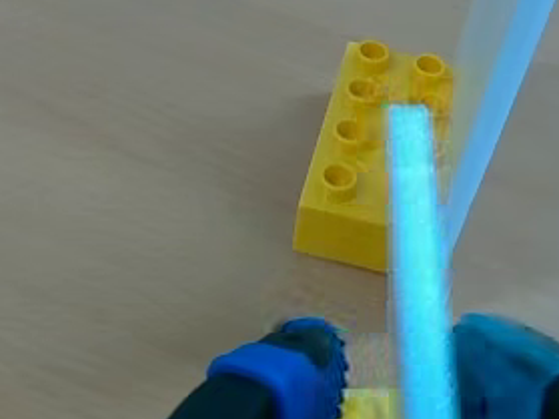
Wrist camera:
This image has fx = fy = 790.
As far as I can tell, point (351,335) is 18.5cm from the camera.
Of point (65,37) and point (381,353), the lower depth value goes to point (381,353).
Measured point to point, point (217,81) and point (351,335) are 8.8cm apart.
